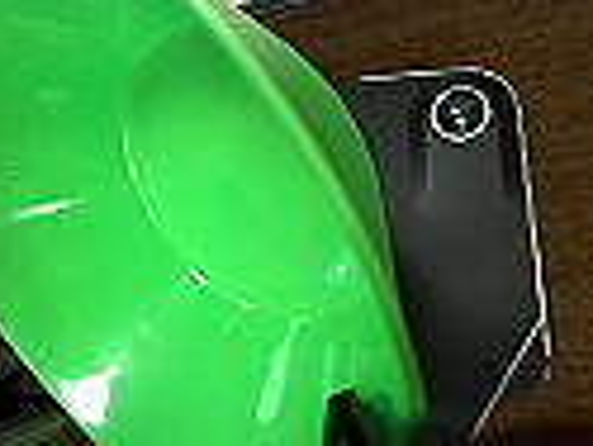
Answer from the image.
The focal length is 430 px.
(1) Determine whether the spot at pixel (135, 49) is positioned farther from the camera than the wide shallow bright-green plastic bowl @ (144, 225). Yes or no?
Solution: no
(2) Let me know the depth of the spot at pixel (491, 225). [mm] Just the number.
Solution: 402
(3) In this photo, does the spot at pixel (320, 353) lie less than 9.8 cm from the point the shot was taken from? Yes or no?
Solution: no
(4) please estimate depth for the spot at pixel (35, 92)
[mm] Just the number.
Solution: 166
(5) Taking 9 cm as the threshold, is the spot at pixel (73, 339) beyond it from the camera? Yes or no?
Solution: yes
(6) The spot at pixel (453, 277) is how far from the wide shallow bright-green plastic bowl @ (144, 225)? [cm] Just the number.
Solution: 30.6
